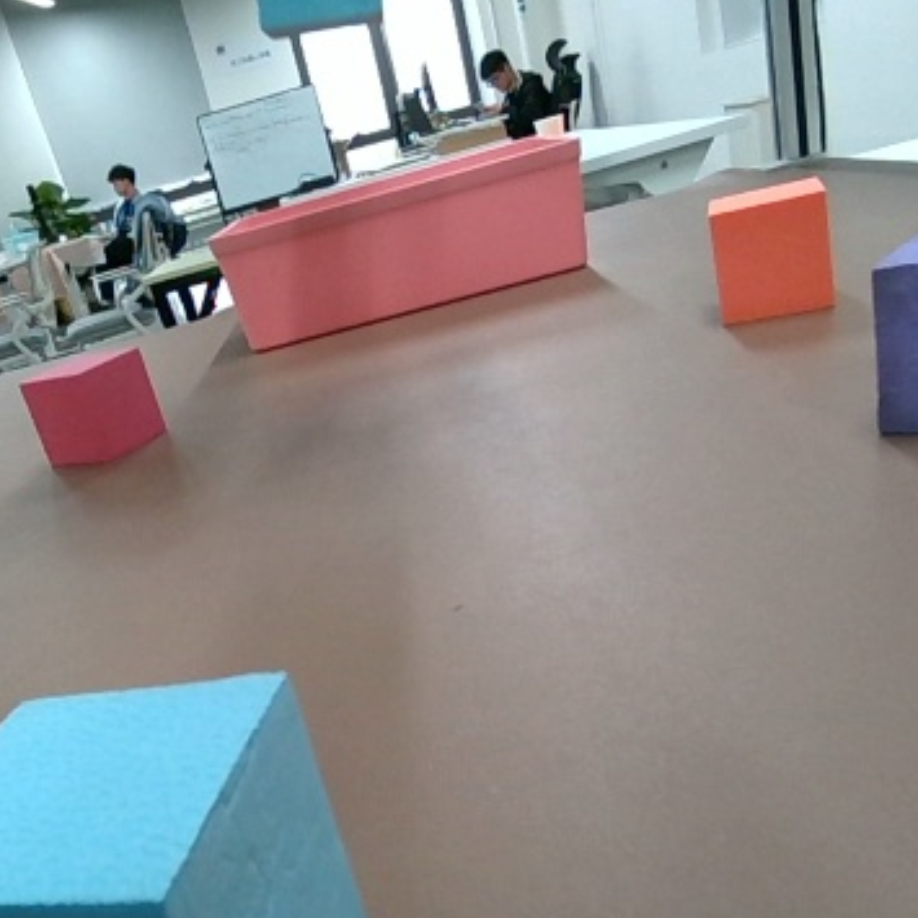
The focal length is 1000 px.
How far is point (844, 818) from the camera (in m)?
0.201
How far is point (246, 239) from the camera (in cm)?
86.5
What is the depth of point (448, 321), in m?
0.803
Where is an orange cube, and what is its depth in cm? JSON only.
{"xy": [774, 259], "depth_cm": 55.4}
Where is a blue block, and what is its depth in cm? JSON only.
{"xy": [140, 849], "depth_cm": 14.4}
